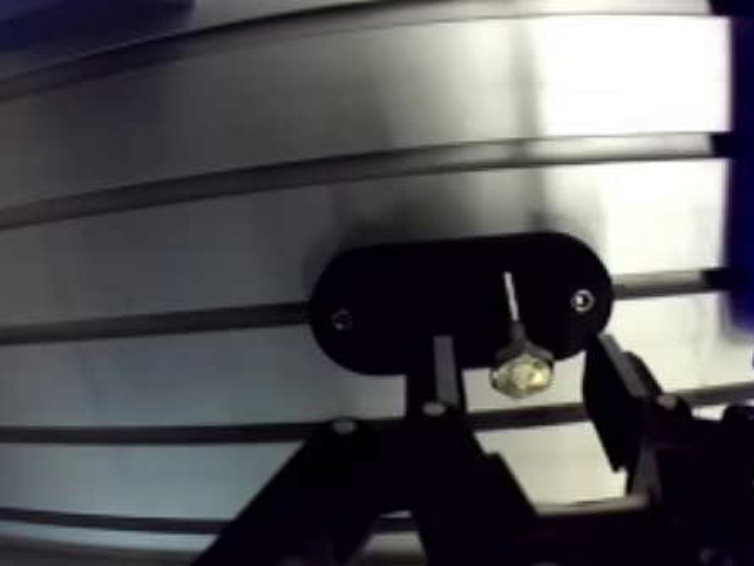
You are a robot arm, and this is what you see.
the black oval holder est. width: 43 millimetres
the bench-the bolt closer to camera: The bolt
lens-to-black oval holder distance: 217 millimetres
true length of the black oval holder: 105 millimetres
